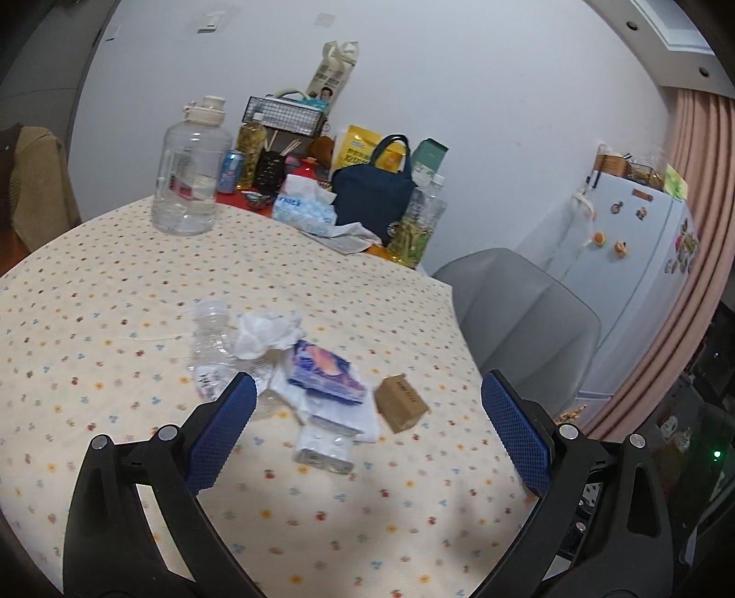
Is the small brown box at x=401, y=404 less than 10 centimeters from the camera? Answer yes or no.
No

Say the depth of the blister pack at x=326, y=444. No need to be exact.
Roughly 20 centimeters.

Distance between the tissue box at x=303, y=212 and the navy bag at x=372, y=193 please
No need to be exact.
Looks like 19 centimeters.

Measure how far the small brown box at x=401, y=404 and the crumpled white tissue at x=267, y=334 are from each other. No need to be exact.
The distance is about 13 centimeters.

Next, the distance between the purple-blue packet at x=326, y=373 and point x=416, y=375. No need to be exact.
Roughly 14 centimeters.

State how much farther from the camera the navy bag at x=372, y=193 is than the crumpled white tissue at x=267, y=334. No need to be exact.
47 centimeters farther.

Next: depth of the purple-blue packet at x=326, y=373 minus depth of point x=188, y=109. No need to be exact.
My estimate is -7 centimeters.

